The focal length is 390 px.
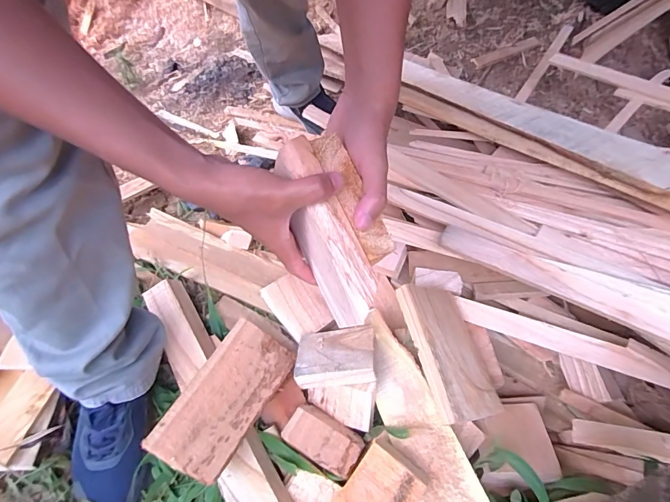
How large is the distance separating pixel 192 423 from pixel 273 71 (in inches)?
28.85

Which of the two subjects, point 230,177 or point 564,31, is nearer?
point 230,177

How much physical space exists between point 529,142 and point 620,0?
87.1cm

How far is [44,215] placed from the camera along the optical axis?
0.37 m

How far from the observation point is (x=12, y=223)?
1.116 ft

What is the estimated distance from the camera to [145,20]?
144.8 centimetres

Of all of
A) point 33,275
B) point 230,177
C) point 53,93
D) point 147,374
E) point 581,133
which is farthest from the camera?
point 581,133

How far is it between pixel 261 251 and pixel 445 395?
453mm

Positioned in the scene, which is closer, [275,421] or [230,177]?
[230,177]

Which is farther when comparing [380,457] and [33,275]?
[380,457]

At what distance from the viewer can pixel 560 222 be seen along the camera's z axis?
2.095ft

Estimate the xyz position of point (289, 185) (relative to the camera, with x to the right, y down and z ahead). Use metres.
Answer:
(-0.038, -0.054, 0.322)

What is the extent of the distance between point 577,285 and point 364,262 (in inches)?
14.67

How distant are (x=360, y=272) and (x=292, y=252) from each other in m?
0.08

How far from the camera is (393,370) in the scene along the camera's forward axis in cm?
61.6

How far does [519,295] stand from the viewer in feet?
2.36

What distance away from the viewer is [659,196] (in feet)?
1.97

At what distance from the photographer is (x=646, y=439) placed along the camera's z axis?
0.51m

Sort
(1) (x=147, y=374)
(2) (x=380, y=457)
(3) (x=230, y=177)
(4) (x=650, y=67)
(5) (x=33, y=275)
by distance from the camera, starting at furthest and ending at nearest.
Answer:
1. (4) (x=650, y=67)
2. (1) (x=147, y=374)
3. (2) (x=380, y=457)
4. (5) (x=33, y=275)
5. (3) (x=230, y=177)

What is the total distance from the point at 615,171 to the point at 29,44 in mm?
743

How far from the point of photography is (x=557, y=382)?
0.70 metres

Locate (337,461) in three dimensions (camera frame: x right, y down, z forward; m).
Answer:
(0.003, 0.289, 0.541)

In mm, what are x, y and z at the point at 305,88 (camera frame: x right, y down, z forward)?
(-70, -385, 932)
